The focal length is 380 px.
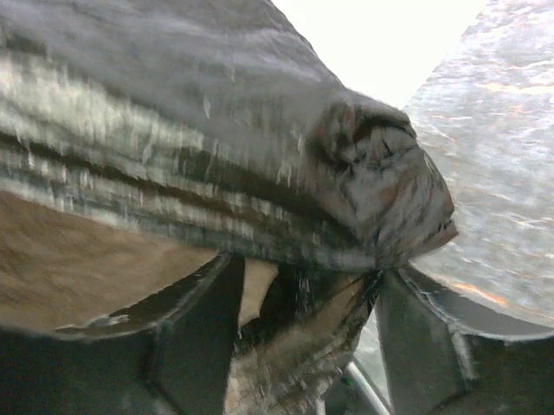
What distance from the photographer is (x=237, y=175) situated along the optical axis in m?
0.111

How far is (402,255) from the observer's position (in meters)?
0.130

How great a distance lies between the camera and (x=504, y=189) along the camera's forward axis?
0.395m

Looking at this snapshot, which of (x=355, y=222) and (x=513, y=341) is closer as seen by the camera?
(x=513, y=341)

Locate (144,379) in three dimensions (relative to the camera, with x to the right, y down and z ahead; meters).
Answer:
(-0.022, 0.028, 0.063)

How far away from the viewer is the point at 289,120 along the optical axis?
11.2 centimetres

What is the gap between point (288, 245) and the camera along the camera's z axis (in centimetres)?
11.8

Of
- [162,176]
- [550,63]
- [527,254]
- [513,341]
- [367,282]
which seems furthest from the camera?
[550,63]

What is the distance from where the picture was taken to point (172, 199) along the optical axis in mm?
114

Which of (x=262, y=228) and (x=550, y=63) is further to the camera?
(x=550, y=63)

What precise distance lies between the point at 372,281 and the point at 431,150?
15.66 inches

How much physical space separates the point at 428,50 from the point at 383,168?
0.521 m

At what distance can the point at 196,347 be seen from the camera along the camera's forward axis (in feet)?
0.293

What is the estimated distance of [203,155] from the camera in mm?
110

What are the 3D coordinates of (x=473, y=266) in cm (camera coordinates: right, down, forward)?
(21.3, 6.5, 38.8)

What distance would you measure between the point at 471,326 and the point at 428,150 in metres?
0.459

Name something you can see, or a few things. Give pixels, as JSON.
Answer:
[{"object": "bag", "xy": [205, 112]}]

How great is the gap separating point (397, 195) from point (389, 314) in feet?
0.130
